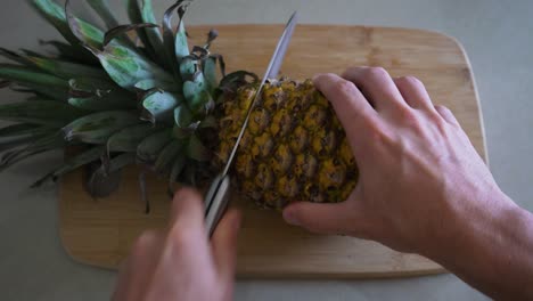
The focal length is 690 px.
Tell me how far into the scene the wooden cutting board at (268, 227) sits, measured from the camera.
30.1 inches.
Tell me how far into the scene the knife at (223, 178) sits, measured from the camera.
25.5 inches.
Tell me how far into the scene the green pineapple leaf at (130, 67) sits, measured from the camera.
25.6 inches.
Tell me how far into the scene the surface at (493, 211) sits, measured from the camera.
23.8 inches.
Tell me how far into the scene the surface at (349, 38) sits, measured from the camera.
33.3 inches.
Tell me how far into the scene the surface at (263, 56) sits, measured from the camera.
32.8 inches.
